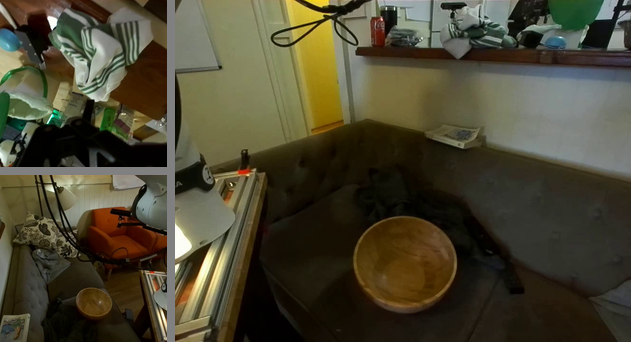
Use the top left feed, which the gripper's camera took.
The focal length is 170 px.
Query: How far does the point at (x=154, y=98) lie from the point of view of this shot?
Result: 55.5 cm
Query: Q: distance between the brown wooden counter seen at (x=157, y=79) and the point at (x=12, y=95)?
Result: 50.0 cm
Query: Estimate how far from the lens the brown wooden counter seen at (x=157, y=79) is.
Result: 48.9 cm
